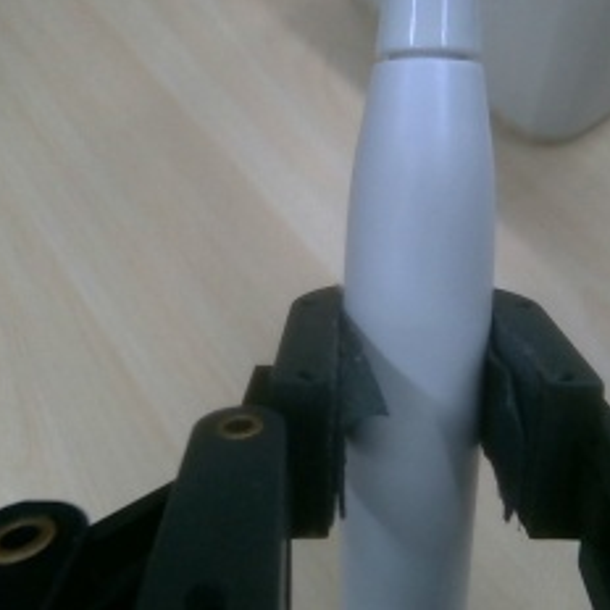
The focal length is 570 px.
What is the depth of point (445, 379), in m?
0.09
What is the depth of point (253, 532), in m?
0.05
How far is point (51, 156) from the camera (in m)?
0.25
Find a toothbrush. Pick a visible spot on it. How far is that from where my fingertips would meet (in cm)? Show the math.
Where the fingertips would meet: at (401, 327), depth ~ 11.2 cm
Toothbrush: at (416, 301), depth ~ 8.4 cm
Ahead = object depth - fingertip depth = 8.4 - 11.2 = -2.8 cm
Right of the fingertips ~ 0.0 cm
Down from the fingertips ~ -0.6 cm
Distance = sqrt(ahead**2 + right**2 + down**2) = sqrt((-2.8)**2 + 0.0**2 + (-0.6)**2) = 2.9 cm
